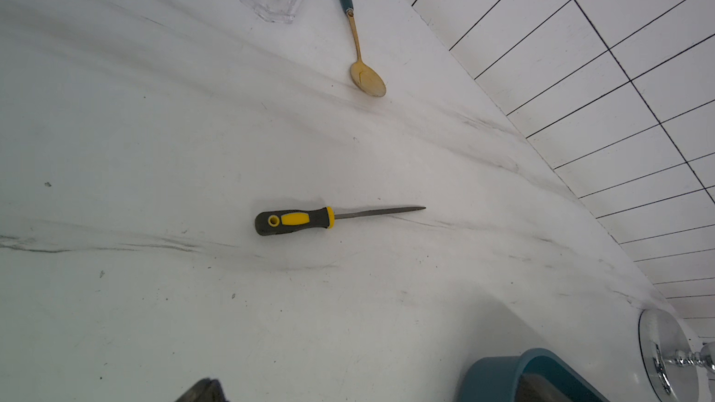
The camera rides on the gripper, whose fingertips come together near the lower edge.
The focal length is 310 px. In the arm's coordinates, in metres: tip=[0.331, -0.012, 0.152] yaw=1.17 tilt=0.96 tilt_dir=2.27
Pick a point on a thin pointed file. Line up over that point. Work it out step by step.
Thin pointed file: at (323, 219)
Spot straight below the gripper: (243, 360)
Offset right in the picture ~ 0.047 m
Offset up in the picture ~ 0.095 m
Picture right, in the arm's axes = (cos(yaw), sin(yaw)) = (cos(1.17), sin(1.17)) = (0.390, 0.921)
Picture up, in the arm's axes = (-sin(yaw), cos(yaw)) = (-0.921, 0.390)
Move = offset right * picture right + offset up * picture up = 0.047 * (0.390, 0.921) + 0.095 * (-0.921, 0.390) = (-0.069, 0.080) m
New position = tip + move = (0.331, -0.012) + (-0.069, 0.080) = (0.262, 0.068) m
Length of the move = sqrt((-0.069)**2 + 0.080**2) = 0.106 m
Lined up before the move (within 0.02 m)? 0.106 >= 0.02, so no
